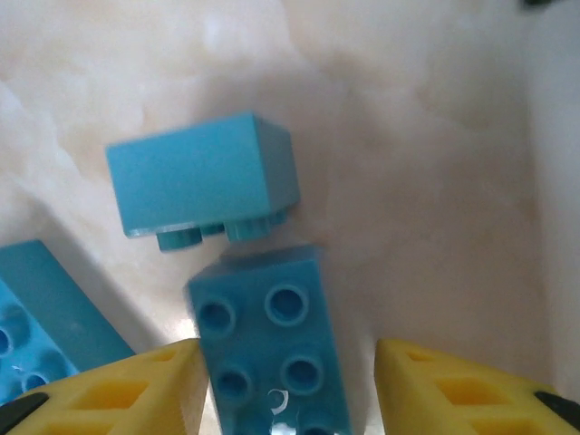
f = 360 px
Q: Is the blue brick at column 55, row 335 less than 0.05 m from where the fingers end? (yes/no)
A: No
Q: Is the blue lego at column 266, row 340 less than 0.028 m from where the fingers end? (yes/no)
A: Yes
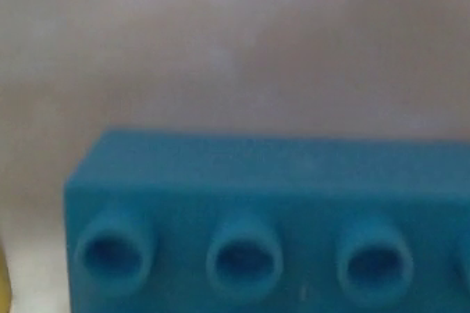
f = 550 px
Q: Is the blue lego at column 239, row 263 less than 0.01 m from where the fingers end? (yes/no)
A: No
